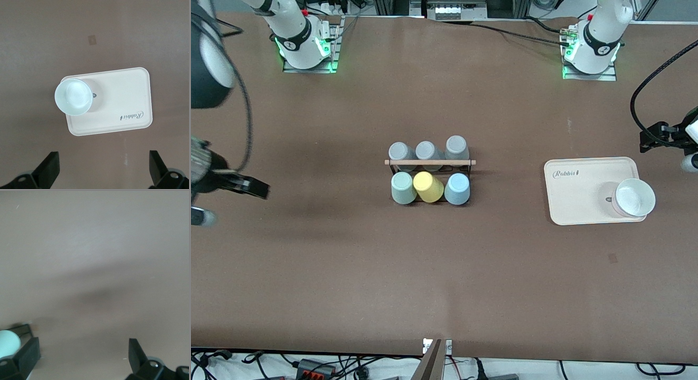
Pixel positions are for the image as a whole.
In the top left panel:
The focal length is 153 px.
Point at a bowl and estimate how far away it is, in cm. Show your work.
Pixel: (74, 97)
Opposite edges: (54, 96), (92, 96)
Size in the image = 92 − 54 = 38 px
True size ≈ 11.7 cm
Depth = focal length × true size / size in the image = 153 × 11.7 / 38 = 47.1 cm
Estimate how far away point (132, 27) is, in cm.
49.4
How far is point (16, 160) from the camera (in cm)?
58.3
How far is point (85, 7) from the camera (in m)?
0.479
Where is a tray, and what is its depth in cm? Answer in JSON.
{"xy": [121, 99], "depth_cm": 54.1}
